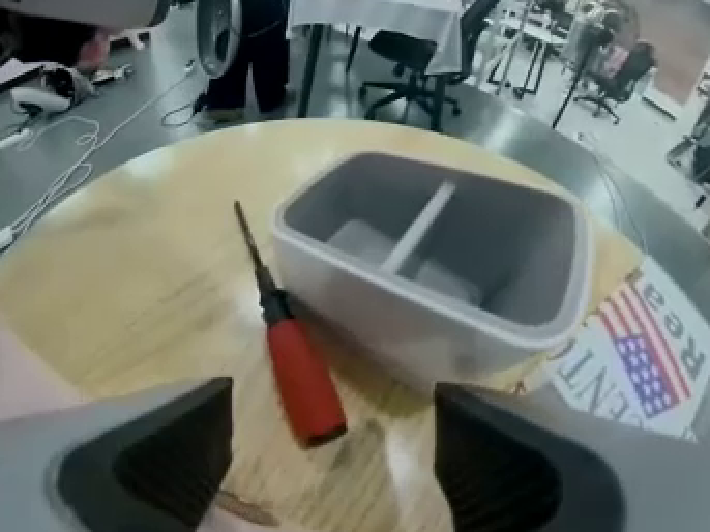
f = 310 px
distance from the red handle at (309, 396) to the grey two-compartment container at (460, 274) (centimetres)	11
